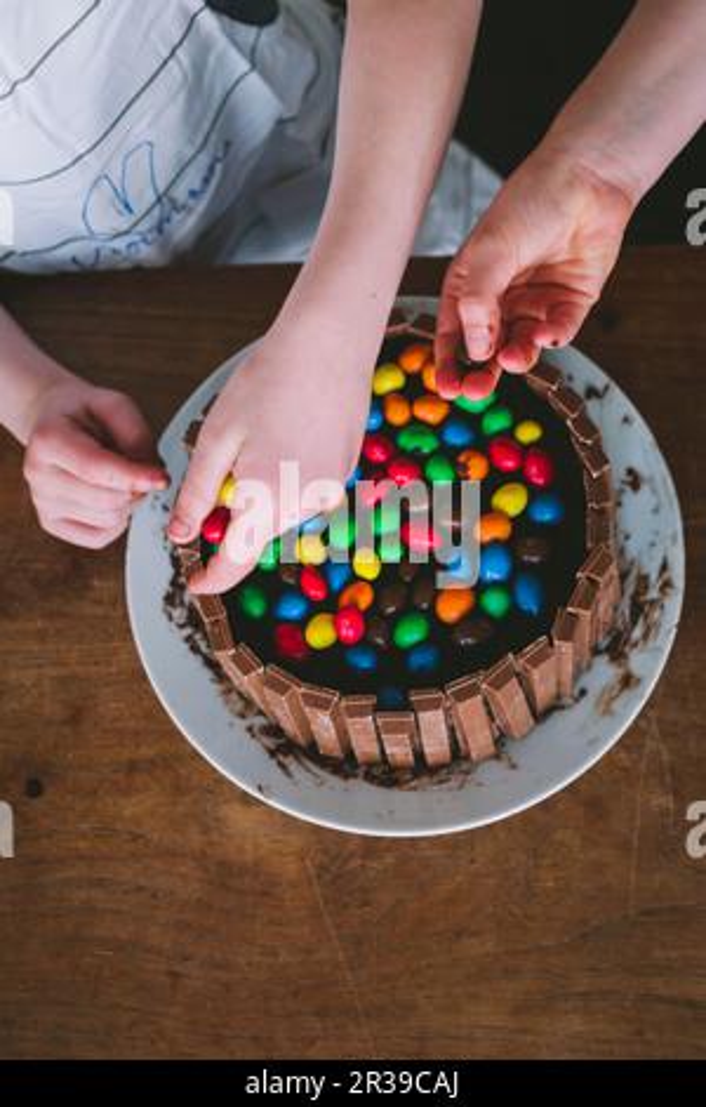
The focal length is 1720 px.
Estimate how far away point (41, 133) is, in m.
0.904
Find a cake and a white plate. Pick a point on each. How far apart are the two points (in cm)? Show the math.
Cake: at (396, 608), depth ≈ 87.0 cm
White plate: at (448, 787), depth ≈ 87.4 cm
Difference in the image plane ≈ 9.5 cm
Depth difference = 87.4 − 87.0 = 0.4 cm
Straight-line distance = √(difference in the image plane² + depth difference²) = √(9.5² + 0.4²) = 9.5 cm
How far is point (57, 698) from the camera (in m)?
0.934
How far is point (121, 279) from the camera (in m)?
0.993
